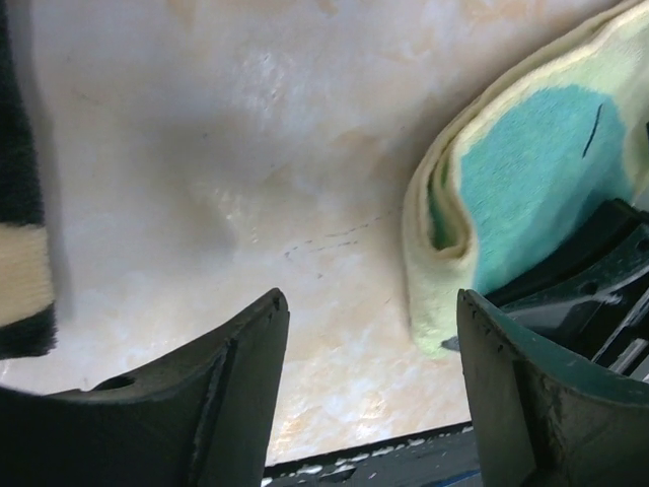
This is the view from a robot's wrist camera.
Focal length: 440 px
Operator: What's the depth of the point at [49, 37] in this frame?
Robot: Close to 11.3 centimeters.
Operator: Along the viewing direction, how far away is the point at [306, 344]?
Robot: 20.9 centimeters, roughly.
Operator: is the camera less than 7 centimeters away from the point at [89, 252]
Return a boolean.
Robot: false
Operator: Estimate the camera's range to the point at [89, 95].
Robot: I'd estimate 12.3 centimeters.
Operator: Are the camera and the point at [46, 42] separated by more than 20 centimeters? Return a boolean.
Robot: false
